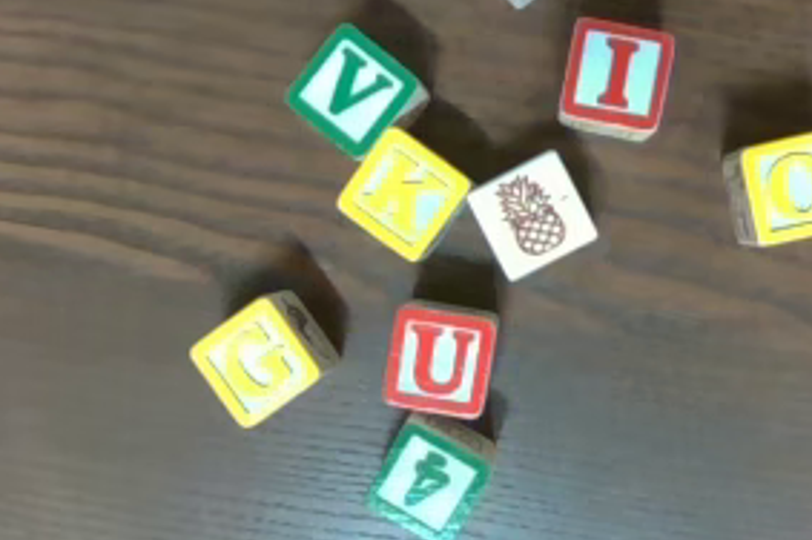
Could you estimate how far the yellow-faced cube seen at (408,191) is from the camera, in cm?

28 cm

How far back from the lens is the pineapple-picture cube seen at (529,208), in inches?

11 in

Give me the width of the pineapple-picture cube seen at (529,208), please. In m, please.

0.03 m

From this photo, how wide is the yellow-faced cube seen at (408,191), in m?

0.03 m

